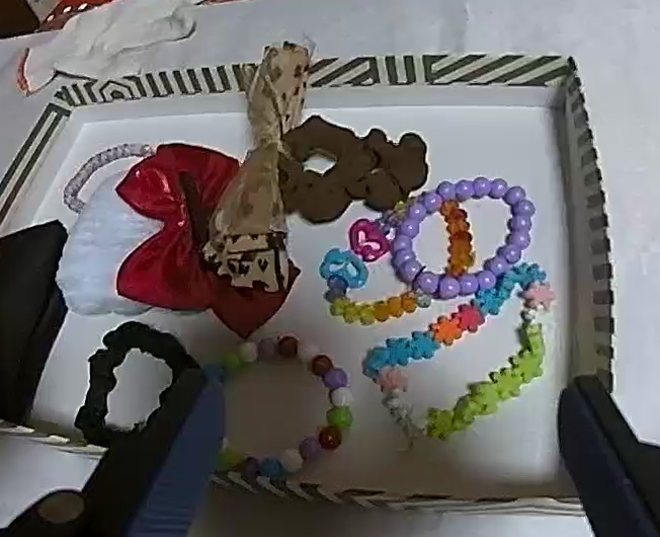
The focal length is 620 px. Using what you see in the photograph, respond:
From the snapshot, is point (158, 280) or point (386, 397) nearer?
point (386, 397)

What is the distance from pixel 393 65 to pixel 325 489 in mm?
223

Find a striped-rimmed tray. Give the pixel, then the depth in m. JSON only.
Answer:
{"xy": [579, 179], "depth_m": 0.277}

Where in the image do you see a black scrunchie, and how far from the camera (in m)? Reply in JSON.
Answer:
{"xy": [129, 376], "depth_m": 0.283}

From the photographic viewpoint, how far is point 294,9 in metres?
0.44

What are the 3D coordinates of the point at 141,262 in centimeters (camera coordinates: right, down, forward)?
(-8.7, -0.2, 27.7)

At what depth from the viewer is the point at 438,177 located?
1.023ft

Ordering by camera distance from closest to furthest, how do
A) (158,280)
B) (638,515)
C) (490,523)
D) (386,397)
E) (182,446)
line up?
(638,515) < (182,446) < (490,523) < (386,397) < (158,280)

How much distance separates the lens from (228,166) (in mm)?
328

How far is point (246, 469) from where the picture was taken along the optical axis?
0.789ft

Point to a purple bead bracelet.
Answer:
(465, 240)

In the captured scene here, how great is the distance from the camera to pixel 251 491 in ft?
0.77

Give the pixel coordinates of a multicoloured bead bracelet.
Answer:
(293, 401)

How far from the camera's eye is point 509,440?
23.1 centimetres

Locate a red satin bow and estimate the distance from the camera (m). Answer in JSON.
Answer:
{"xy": [185, 247], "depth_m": 0.288}

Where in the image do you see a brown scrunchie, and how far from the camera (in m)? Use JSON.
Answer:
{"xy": [357, 162], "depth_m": 0.302}

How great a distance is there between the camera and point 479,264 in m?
0.28

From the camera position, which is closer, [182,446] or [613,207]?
[182,446]

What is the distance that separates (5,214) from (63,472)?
0.17 meters

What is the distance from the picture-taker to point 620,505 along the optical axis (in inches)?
3.12

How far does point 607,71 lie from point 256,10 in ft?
0.88

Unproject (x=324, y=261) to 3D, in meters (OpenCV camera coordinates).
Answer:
(-0.003, -0.003, 0.295)

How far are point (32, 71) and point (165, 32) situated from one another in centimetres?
12.4
